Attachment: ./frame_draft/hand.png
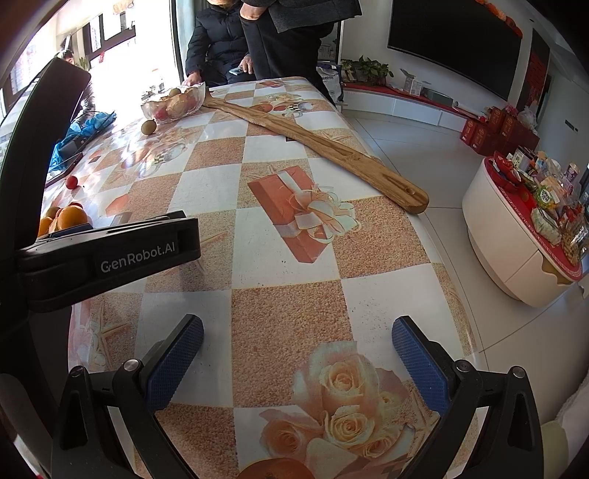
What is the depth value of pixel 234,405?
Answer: 8.7 cm.
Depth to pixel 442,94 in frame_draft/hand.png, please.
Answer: 150.7 cm.
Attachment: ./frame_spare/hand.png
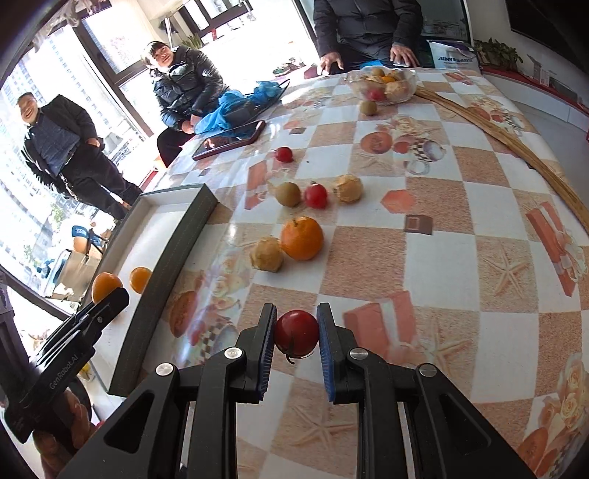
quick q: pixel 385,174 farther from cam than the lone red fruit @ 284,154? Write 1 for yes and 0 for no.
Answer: 0
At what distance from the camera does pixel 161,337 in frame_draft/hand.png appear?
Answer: 10.5 cm.
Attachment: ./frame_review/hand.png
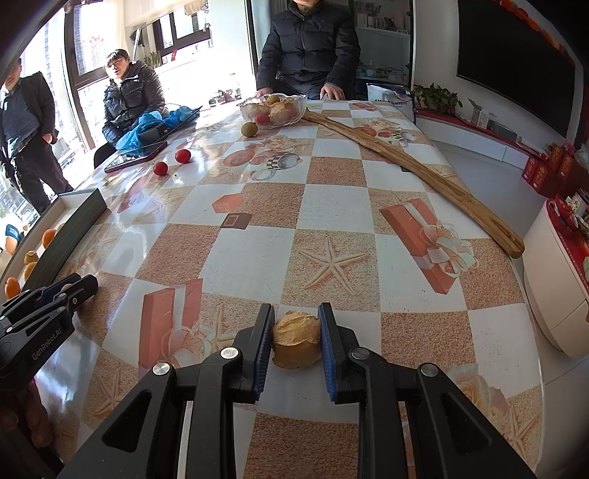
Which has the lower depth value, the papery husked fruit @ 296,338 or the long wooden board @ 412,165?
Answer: The papery husked fruit.
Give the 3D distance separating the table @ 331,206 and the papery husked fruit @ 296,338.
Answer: 12.9 cm.
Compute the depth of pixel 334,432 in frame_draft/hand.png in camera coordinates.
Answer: 7.9 cm.
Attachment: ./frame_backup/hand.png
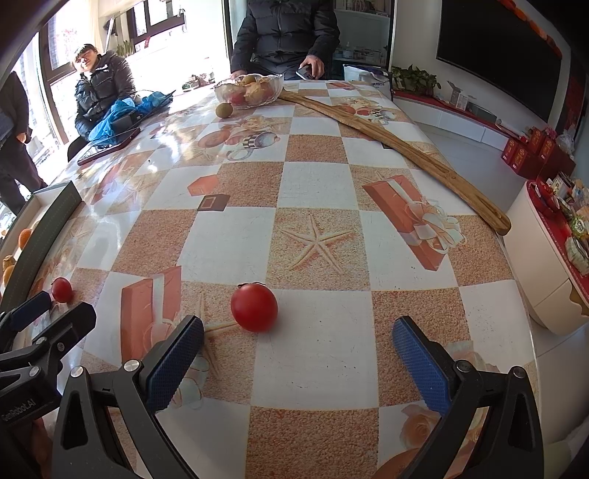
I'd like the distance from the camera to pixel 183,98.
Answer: 44.0 cm.
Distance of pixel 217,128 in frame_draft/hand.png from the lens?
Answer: 26.2 cm.
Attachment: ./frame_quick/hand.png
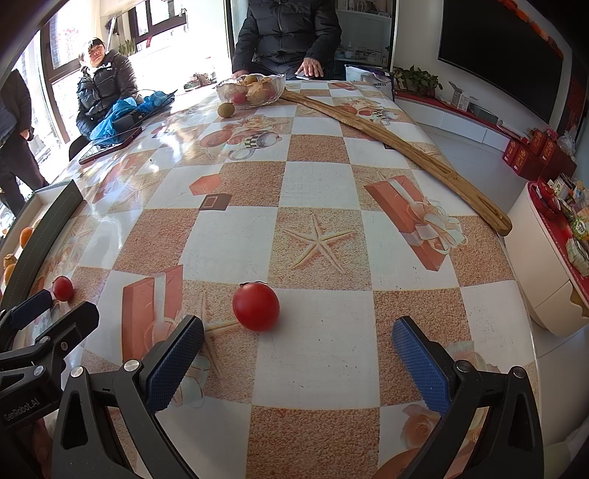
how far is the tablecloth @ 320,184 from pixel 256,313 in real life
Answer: 12.3 cm.
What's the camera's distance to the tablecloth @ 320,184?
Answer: 18.2 cm.
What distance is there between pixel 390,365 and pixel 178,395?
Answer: 11.1 cm.
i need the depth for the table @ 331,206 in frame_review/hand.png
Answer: 19.4 cm.
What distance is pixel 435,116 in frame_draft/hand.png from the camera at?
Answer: 160.2 cm.
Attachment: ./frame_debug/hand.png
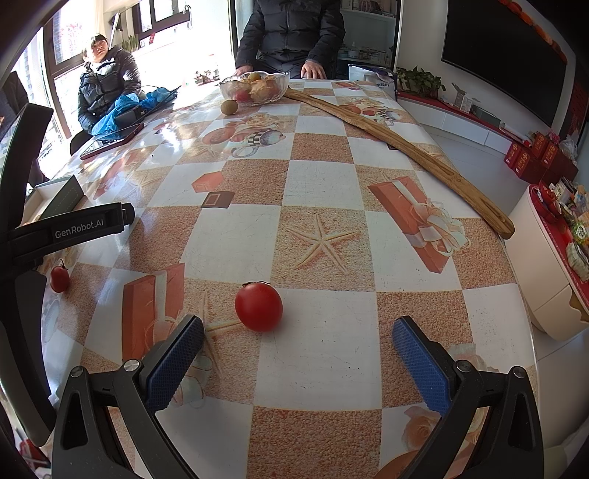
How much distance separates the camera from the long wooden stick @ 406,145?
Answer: 20.8 cm.
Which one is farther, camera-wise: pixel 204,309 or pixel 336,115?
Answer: Pixel 336,115.
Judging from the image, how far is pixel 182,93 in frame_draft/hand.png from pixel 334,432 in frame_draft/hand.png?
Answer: 50.5 cm.
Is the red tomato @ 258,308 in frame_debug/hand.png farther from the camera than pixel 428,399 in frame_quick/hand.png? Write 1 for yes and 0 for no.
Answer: 1
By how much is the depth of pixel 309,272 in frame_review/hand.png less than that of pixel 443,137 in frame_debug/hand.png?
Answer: 133.9 cm.
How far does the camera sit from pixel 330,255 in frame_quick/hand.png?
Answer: 14.0 cm.
